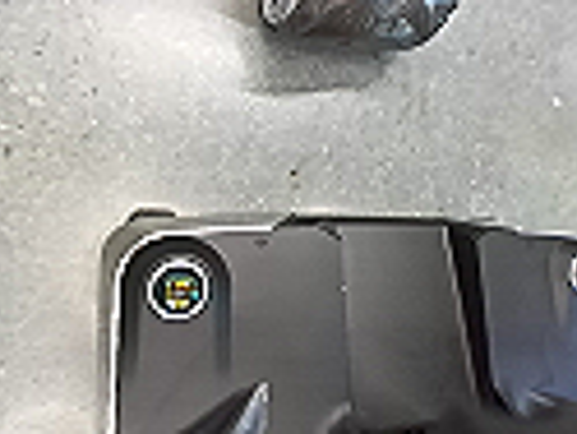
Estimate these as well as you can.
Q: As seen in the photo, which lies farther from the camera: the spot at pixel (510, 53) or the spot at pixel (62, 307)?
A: The spot at pixel (510, 53)
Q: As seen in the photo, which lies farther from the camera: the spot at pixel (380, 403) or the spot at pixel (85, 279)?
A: The spot at pixel (85, 279)
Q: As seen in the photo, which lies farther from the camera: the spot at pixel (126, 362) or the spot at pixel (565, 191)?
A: The spot at pixel (565, 191)
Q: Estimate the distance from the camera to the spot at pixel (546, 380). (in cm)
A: 52.9 cm
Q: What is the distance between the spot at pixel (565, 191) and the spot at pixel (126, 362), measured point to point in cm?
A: 102.0 cm
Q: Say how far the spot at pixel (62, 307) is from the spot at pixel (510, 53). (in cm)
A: 102.3 cm
